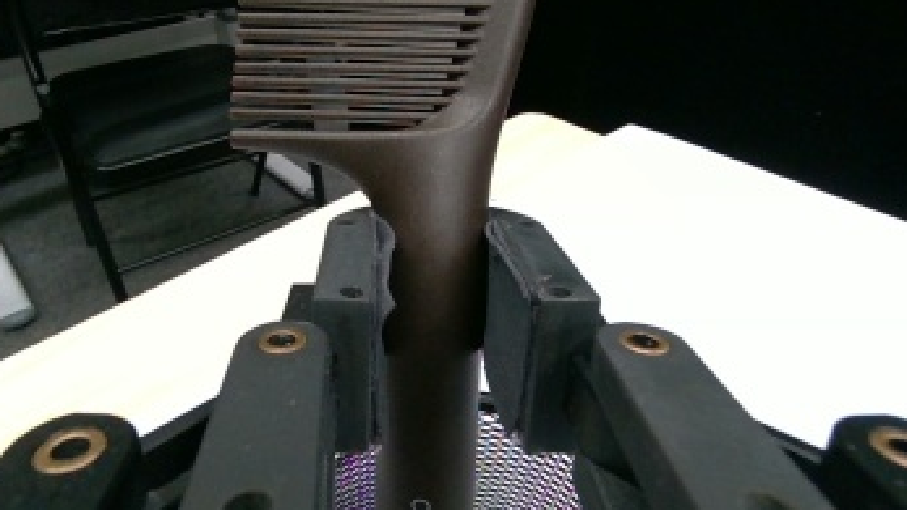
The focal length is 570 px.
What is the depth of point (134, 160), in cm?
90.3
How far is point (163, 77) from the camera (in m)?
1.095
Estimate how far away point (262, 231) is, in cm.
138.9
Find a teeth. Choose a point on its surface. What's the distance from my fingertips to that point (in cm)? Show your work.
Where the fingertips would meet: pixel (443, 266), depth: about 11.2 cm
Teeth: pixel (362, 14), depth: about 9.7 cm
Forward = object depth - fingertip depth = 9.7 - 11.2 = -1.5 cm
Right of the fingertips: about -1.5 cm
Down from the fingertips: about -4.4 cm
Total distance = sqrt(forward^2 + right^2 + down^2) = sqrt((-1.5)^2 + (-1.5)^2 + (-4.4)^2) = 4.9 cm
